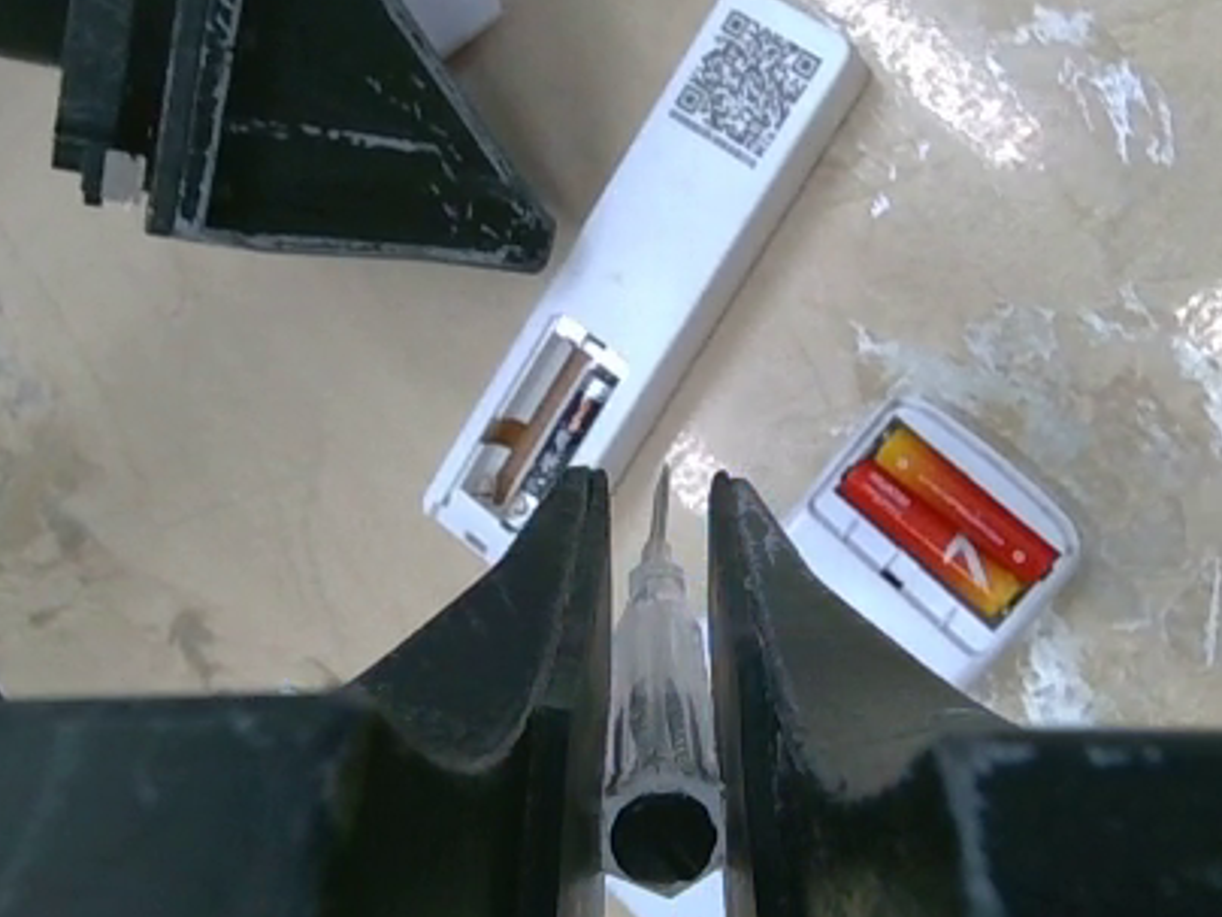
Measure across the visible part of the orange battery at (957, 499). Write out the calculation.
Real size ≈ 4.3 cm
Endpoints: (885, 438), (1044, 573)
Apparent size = √((1044 − 885)² + (573 − 438)²) = 209 px
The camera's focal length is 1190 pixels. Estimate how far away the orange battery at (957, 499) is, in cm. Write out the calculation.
Depth = focal length × real size ÷ apparent size = 1190 × 4.3 ÷ 209 = 24.5 cm
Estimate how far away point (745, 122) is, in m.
0.267
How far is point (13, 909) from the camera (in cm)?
3.1
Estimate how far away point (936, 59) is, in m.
0.273
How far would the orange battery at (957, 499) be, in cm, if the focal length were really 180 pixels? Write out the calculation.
Depth = focal length × real size ÷ apparent size = 180 × 4.3 ÷ 209 = 3.7 cm
